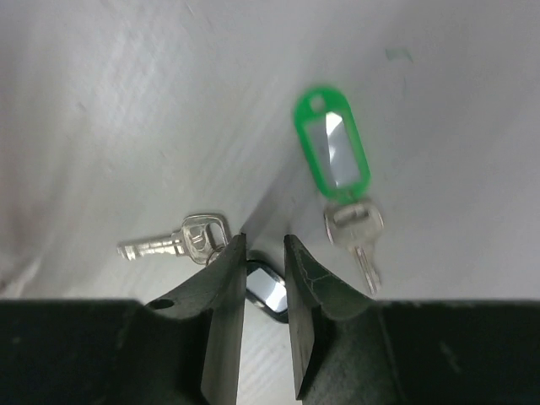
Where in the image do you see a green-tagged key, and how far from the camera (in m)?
(332, 156), 0.134 m

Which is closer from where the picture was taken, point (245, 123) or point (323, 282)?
point (323, 282)

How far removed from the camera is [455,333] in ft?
0.105

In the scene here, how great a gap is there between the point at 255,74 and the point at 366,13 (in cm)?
4.4

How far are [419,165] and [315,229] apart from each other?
0.051m

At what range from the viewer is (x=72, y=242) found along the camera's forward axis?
14.9 centimetres

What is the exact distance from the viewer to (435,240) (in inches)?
6.02

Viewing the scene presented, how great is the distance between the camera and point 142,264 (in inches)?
6.11

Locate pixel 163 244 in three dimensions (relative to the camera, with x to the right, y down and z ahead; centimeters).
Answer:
(-4.9, 1.9, 15.1)

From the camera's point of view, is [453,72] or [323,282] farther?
[453,72]

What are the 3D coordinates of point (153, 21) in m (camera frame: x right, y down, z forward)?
(-0.040, -0.063, 0.112)

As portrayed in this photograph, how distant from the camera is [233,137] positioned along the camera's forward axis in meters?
0.130

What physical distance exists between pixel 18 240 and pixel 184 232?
0.076 meters

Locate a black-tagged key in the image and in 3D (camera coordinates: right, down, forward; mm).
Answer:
[207, 234], at (-28, 14, 149)

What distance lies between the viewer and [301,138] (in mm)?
131

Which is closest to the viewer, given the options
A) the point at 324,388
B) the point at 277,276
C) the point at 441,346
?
the point at 441,346

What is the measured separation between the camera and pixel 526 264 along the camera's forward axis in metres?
0.160

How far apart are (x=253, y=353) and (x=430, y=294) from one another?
0.100m

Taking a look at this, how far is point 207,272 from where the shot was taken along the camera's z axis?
9.8 cm
